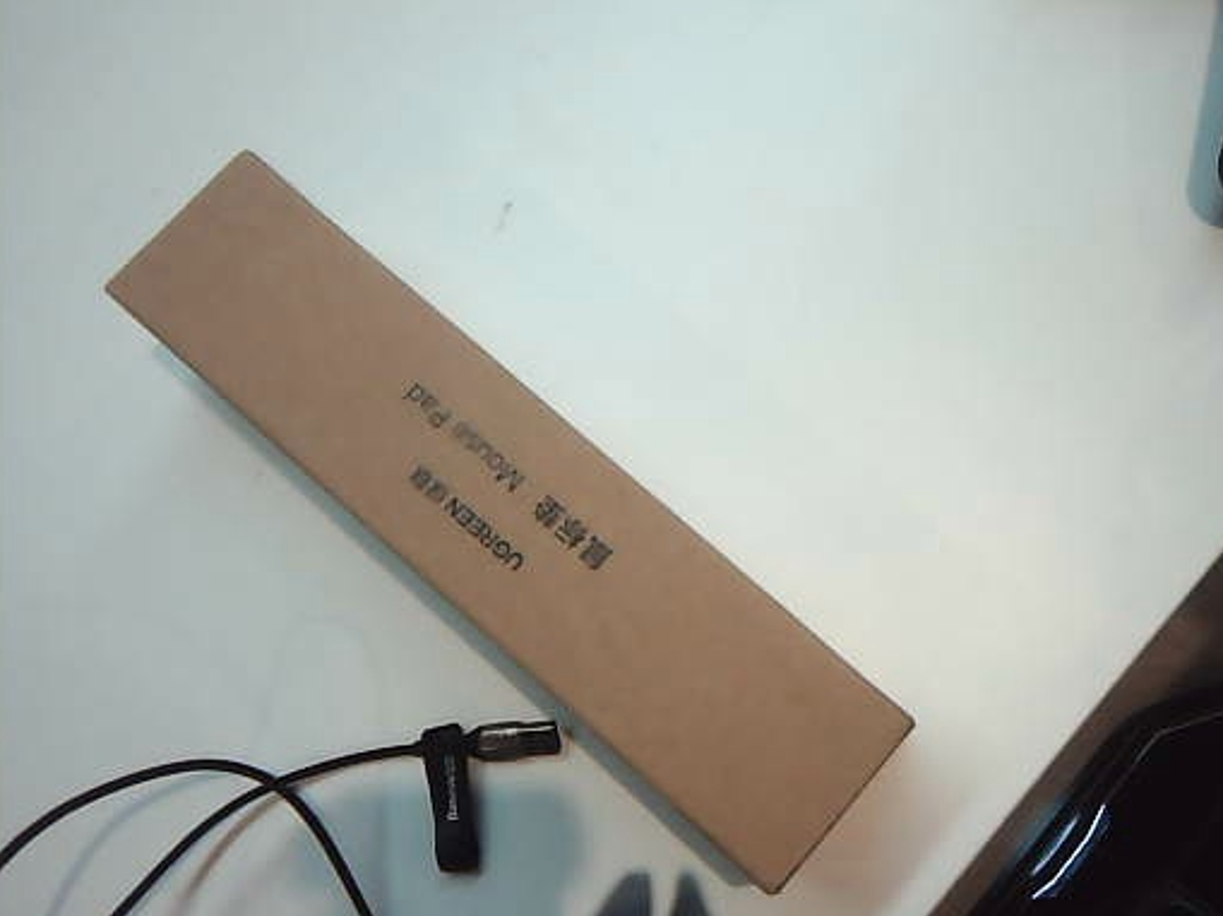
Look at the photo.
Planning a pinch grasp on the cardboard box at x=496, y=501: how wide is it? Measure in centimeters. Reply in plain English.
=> A grasp on the cardboard box at x=496, y=501 requires a jaw opening of about 6.5cm.
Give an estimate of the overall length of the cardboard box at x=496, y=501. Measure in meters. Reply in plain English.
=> The longest visible dimension of the cardboard box at x=496, y=501 is 0.292m.
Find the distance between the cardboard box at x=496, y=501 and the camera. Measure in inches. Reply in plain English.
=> Along the camera's viewing axis, the cardboard box at x=496, y=501 is 13.5in out.
